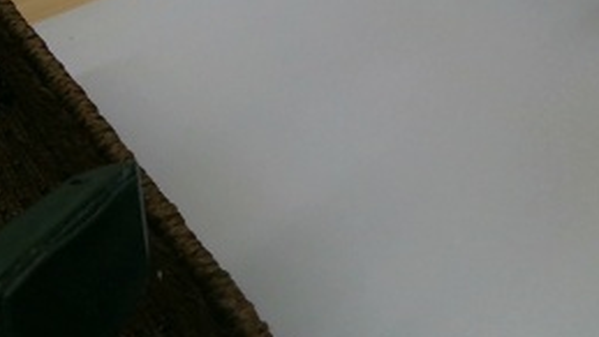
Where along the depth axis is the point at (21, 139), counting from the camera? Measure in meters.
0.284 m
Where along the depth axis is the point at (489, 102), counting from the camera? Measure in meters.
0.316 m
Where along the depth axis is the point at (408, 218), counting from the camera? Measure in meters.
0.259 m
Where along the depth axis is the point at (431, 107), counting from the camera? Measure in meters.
0.312 m
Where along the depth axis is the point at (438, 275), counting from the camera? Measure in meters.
0.239 m
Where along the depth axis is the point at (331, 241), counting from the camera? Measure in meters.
0.250 m
